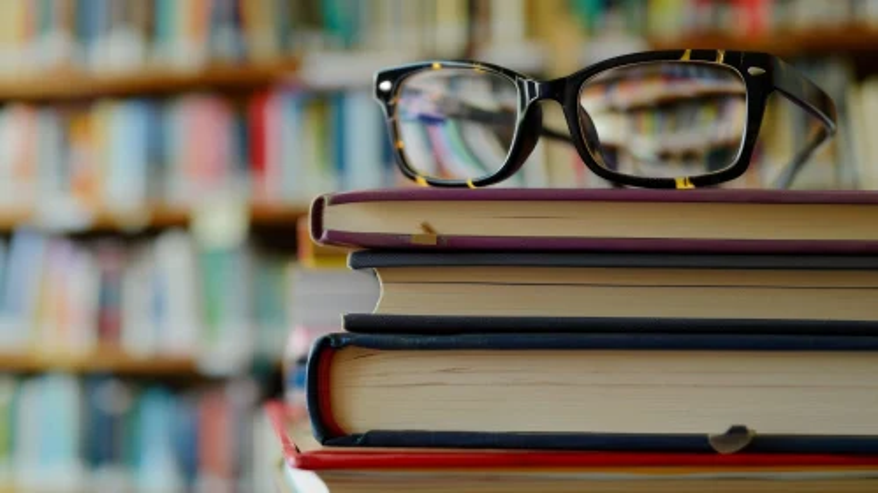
[request] how far between the eyeglasses at (600, 117) and the black eyeglass frame at (569, 88)
Use a full sentence.
[reply] The straight-line distance between the eyeglasses at (600, 117) and the black eyeglass frame at (569, 88) is 9.7 cm.
[request] how far between point (727, 389) and point (632, 423)
Use a full sentence.
[reply] The straight-line distance between point (727, 389) and point (632, 423) is 2.7 cm.
[request] how far between point (757, 198) and point (453, 284)
Use a full sentence.
[reply] The straight-line distance between point (757, 198) and point (453, 284) is 8.3 cm.
[request] What distance separates point (453, 284) from the camera? Use a full sentence.
[reply] Point (453, 284) is at a depth of 35.3 cm.
[request] Please tell me the depth of the eyeglasses at (600, 117) as seen from the camera. Use a full sentence.
[reply] The camera sees the eyeglasses at (600, 117) at a depth of 48.6 cm.
[request] Is point (727, 389) nearer than 80 cm to the camera or not?
[reply] Yes
